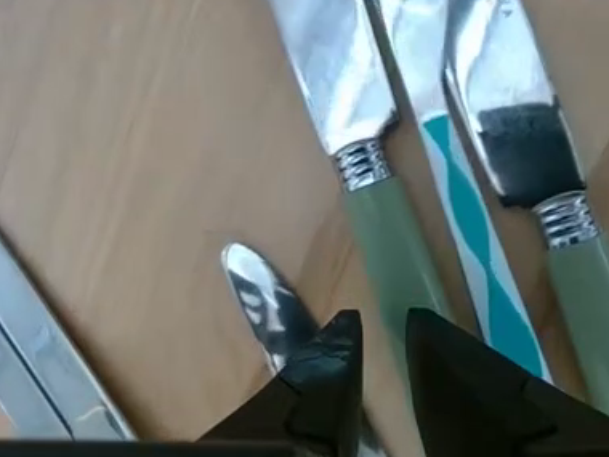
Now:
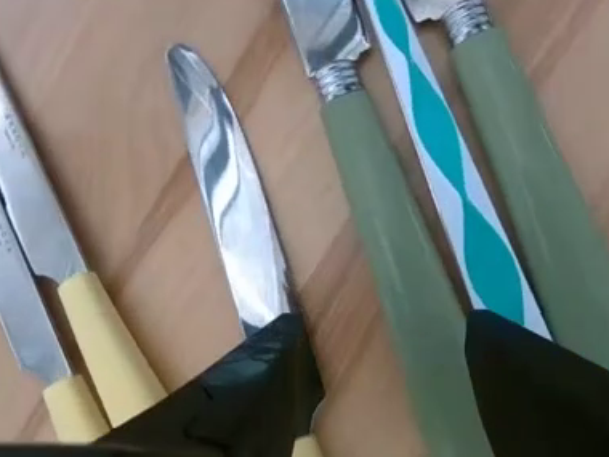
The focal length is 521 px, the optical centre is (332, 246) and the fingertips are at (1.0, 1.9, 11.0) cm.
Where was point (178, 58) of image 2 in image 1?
[233, 255]
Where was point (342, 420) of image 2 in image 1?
out of view
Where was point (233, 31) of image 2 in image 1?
[299, 222]
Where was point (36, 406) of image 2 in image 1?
out of view
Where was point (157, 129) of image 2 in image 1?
[221, 330]
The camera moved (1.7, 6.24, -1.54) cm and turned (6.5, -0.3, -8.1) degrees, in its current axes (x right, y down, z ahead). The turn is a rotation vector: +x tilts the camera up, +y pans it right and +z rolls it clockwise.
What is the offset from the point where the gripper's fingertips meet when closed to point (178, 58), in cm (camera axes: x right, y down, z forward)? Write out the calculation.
In image 1: (233, 255)
Lens distortion: small
Without the rotation = (233, 255) rotated by (-6.5, 0.3, 8.1) degrees = (231, 300)
Shift in y = 300 − 58 = 242 px
Pixels from centre = 300 − 246 = 54 px
Depth = (focal length × move down − pixels from centre × move ahead) ÷ shift = (521 × 6.24 − 54 × (-1.54)) ÷ 242 = (3251.04 − (-83.16)) ÷ 242 = 3334.2 ÷ 242 = 13.8 cm
Right of the camera = (x − centre x) × depth ÷ focal length = (178 − 332) × 13.8 ÷ 521 = -4.1 cm
Down from the camera = (y − centre y) × depth ÷ focal length = (58 − 246) × 13.8 ÷ 521 = -5.0 cm
Offset = (right, down, depth) − fingertips = (-4.1, -5.0, 13.8) − (1.0, 1.9, 11.0) = (-5.1, -6.9, 2.8) cm
Between the fingers? no
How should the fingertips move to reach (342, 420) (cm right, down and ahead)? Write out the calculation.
In image 1: out of view, so can't triangulate
Estimated depth ≈ 12.4 cm
Right of the camera = (x − centre x) × depth ÷ focal length = (342 − 332) × 12.4 ÷ 521 = 0.2 cm
Down from the camera = (y − centre y) × depth ÷ focal length = (420 − 246) × 12.4 ÷ 521 = 4.1 cm
Offset = (right, down, depth) − fingertips = (0.2, 4.1, 12.4) − (1.0, 1.9, 11.0) = (-0.8, 2.2, 1.4) cm
Between the fingers? no
